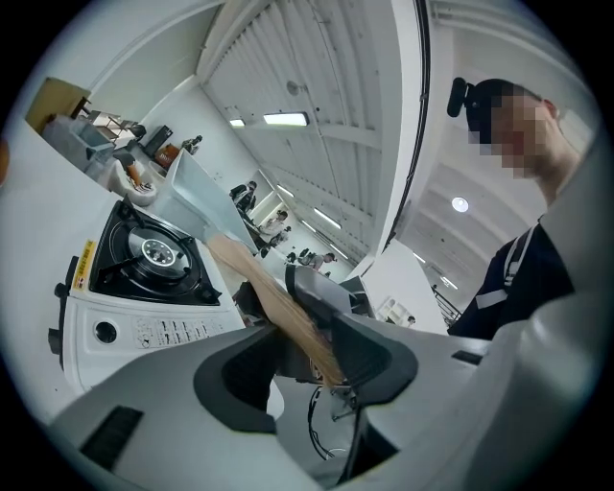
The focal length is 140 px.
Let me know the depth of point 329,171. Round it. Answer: 115 inches.
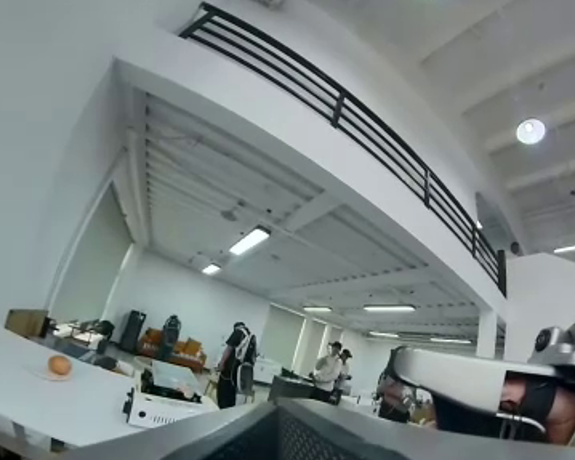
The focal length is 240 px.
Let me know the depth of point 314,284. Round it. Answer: 205 inches.
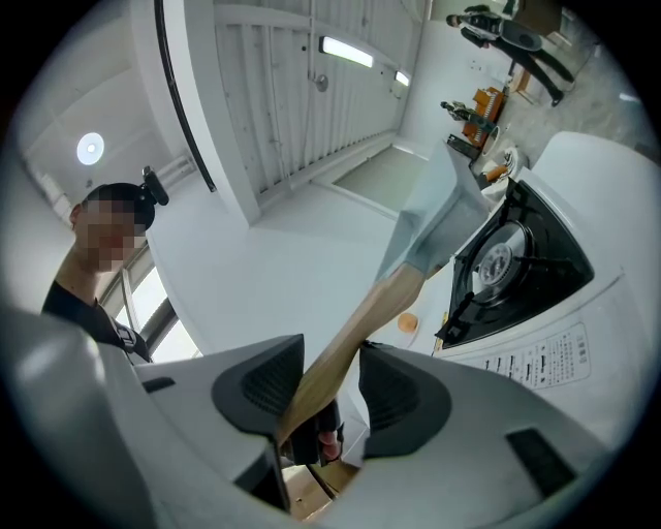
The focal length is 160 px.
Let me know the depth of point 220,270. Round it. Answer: 53 inches.
